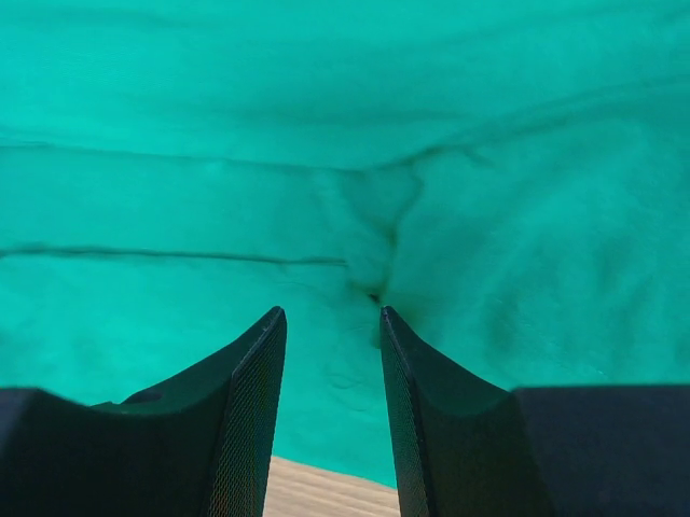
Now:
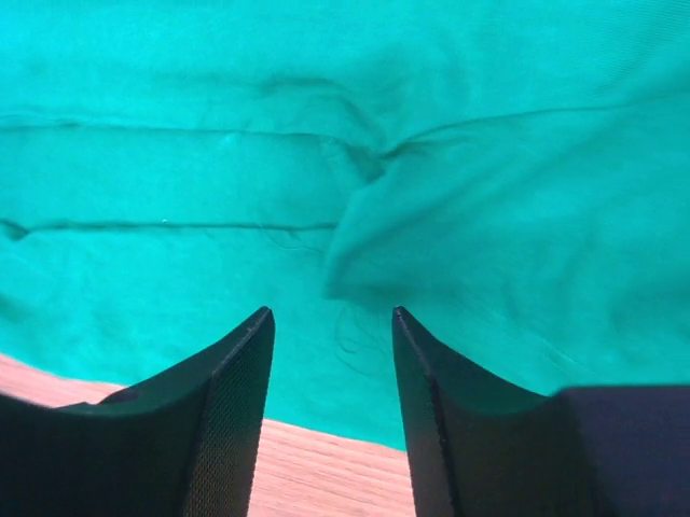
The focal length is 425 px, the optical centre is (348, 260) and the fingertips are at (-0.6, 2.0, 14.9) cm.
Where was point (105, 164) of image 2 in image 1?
[81, 188]
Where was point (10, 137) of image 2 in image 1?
out of view
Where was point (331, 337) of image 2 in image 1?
[322, 373]
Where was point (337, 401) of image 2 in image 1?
[328, 435]
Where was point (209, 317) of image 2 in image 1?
[194, 347]
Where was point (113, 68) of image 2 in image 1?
[89, 90]
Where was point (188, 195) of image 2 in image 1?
[170, 223]
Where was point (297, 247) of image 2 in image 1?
[285, 282]
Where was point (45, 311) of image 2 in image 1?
[20, 336]
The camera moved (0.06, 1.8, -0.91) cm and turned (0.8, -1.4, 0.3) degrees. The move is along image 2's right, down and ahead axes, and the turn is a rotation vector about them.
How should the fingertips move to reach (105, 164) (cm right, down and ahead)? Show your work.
Same point in image 1: (81, 188)
Lens distortion: small
With the camera's turn undone = (81, 188) rotated by (-0.8, 1.4, -0.3) degrees = (95, 196)
Shift in y = 196 − 164 = 32 px
Pixels from centre = 196 − 260 = -64 px
Depth = (focal length × move down − pixels from centre × move ahead) / shift = (425 × 1.8 − (-64) × (-0.91)) / 32 = (765 − 58.24) / 32 = 706.76 / 32 = 22.1 cm
Right of the camera ≈ -12.8 cm
Down from the camera ≈ -5.1 cm
From the fingertips = (right, down, depth) − fingertips = (-12.8, -5.1, 22.1) − (-0.6, 2.0, 14.9) = (-12.2, -7.1, 7.2) cm
Between the fingers? no
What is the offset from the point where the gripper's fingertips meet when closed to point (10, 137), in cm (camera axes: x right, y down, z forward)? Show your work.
Same point in image 1: out of view, so can't triangulate
Estimated depth ≈ 22.6 cm
Right of the camera ≈ -18.3 cm
Down from the camera ≈ -6.7 cm
From the fingertips = (right, down, depth) − fingertips = (-18.3, -6.7, 22.6) − (-0.6, 2.0, 14.9) = (-17.7, -8.7, 7.7) cm
Between the fingers? no
